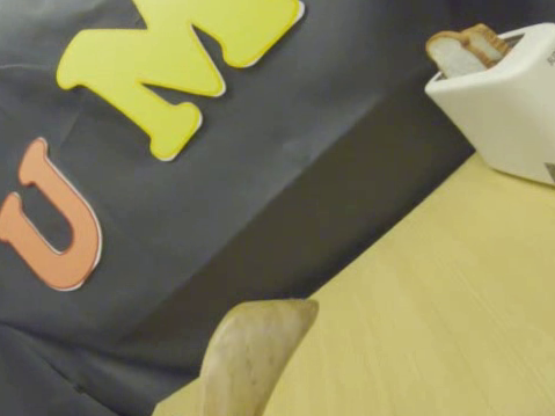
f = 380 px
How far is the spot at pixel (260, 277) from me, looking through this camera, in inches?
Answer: about 26 inches
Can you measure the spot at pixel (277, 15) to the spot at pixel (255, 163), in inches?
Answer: about 10 inches
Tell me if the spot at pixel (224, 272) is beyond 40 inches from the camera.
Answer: no
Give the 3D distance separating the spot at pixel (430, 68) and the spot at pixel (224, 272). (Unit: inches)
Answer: about 21 inches
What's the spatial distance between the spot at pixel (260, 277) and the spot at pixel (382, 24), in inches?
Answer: about 20 inches
